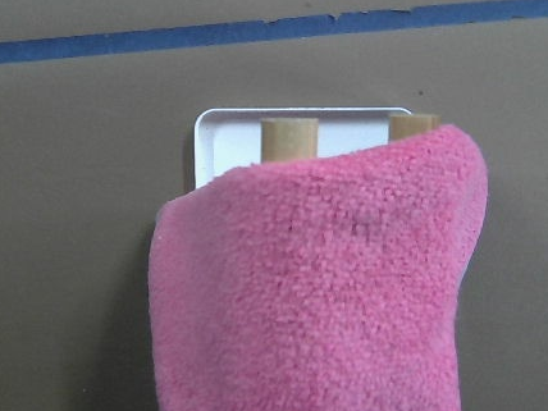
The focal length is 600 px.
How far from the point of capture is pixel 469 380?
0.314 metres

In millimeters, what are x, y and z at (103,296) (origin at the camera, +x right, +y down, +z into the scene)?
(-86, 46, 298)

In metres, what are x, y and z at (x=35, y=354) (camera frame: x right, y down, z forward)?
(-0.122, 0.076, 0.301)

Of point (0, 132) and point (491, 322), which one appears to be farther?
point (491, 322)

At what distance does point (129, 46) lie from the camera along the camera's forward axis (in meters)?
0.281

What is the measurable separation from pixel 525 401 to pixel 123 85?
26.2 cm

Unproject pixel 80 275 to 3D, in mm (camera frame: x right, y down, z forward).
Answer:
(-97, 35, 296)

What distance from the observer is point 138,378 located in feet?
1.001

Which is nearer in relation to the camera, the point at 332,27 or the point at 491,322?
the point at 332,27

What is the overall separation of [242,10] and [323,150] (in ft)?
0.252

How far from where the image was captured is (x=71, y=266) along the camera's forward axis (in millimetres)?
295

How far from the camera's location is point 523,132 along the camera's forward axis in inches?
11.66

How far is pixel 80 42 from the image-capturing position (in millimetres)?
280

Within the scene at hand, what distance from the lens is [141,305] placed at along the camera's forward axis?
300 mm

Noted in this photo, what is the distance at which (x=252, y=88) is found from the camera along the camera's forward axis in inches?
11.29

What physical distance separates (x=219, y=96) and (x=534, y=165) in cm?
15.9

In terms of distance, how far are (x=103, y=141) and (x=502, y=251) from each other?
0.207 meters

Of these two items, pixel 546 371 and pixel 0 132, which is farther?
pixel 546 371

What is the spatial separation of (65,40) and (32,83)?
0.026 metres

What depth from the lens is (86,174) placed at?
0.289 meters

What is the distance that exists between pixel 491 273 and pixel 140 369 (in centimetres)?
18.6
